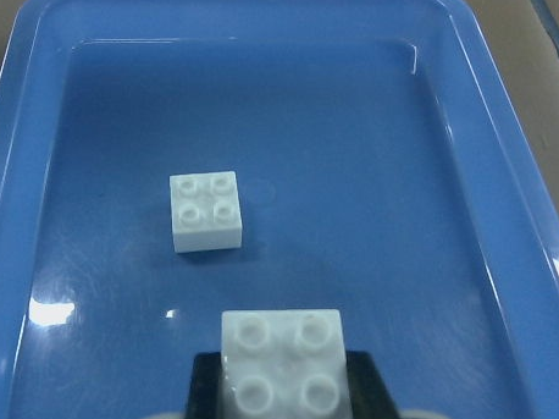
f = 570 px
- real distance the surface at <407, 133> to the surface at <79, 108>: 184 millimetres.
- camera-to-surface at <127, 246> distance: 268 millimetres.
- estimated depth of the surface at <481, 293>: 273 millimetres.
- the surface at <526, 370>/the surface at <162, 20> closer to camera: The surface at <526, 370>.
